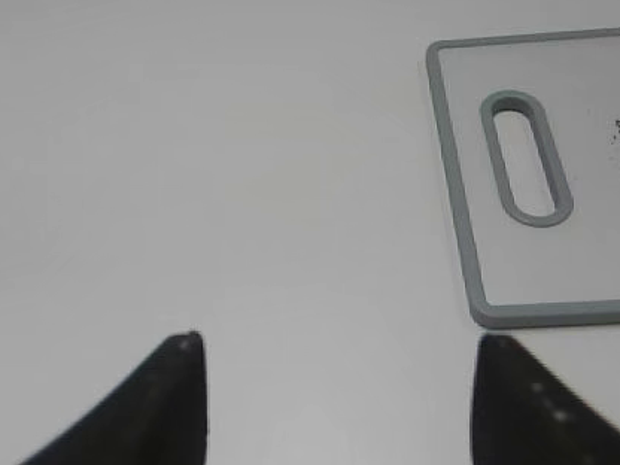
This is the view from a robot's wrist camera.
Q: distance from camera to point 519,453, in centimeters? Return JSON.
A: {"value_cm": 9.6}
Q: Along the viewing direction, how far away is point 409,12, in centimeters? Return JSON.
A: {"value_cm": 52.9}
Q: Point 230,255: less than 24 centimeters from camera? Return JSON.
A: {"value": false}
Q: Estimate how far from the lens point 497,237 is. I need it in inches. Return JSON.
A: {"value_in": 15.6}
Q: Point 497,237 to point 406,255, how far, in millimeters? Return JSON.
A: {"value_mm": 50}
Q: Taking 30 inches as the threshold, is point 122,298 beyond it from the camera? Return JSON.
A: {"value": false}
